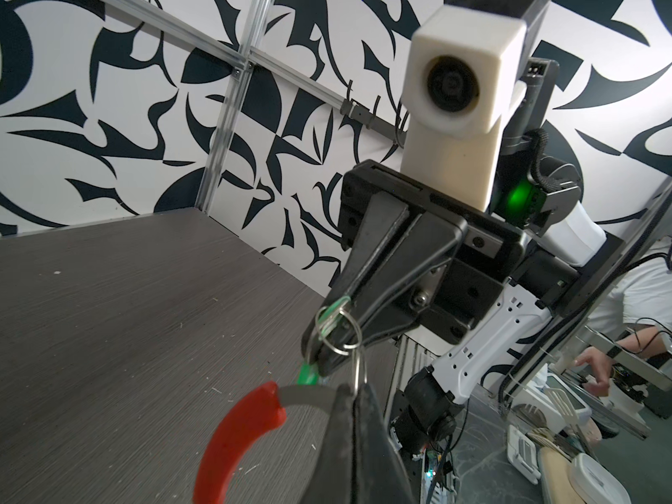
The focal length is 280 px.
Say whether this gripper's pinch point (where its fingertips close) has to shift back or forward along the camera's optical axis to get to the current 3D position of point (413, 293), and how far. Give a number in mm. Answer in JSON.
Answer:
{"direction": "forward", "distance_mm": 54}

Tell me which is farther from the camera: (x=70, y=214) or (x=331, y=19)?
(x=331, y=19)

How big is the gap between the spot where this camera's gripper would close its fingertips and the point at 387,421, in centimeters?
52.3

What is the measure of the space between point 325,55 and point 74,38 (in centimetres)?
48.6

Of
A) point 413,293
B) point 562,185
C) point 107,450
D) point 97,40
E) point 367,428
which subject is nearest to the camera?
point 367,428

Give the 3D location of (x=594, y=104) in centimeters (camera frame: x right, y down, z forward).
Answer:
(54.1, -28.8, 54.3)

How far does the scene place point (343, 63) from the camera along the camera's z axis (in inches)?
27.44

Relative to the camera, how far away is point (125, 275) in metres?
0.561

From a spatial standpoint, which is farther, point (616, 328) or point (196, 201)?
point (196, 201)

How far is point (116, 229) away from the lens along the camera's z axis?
0.657 metres

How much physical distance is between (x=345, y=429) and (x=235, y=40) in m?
0.901

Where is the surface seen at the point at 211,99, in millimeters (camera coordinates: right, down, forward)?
(-335, -388, 770)

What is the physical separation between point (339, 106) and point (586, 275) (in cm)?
60.6

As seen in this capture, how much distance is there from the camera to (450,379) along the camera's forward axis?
0.443 meters

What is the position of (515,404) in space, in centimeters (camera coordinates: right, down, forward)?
(46.8, 37.1, 71.9)

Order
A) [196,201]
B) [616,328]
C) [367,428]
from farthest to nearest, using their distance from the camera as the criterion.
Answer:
[196,201]
[616,328]
[367,428]

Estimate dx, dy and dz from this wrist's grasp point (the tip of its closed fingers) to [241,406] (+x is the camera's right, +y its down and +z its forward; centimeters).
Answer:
(-3.7, 0.2, 0.5)

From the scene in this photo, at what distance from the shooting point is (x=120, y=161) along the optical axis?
653 mm

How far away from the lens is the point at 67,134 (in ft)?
1.787

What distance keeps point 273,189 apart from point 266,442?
0.826m

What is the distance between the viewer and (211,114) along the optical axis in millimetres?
794

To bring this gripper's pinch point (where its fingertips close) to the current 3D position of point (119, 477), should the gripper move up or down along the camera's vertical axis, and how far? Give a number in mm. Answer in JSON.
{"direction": "down", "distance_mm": 183}

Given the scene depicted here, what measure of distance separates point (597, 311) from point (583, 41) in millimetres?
537

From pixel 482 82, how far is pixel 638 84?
743mm

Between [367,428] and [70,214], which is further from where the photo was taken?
[70,214]

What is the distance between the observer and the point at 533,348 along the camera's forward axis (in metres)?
0.676

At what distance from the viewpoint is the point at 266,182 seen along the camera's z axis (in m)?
0.853
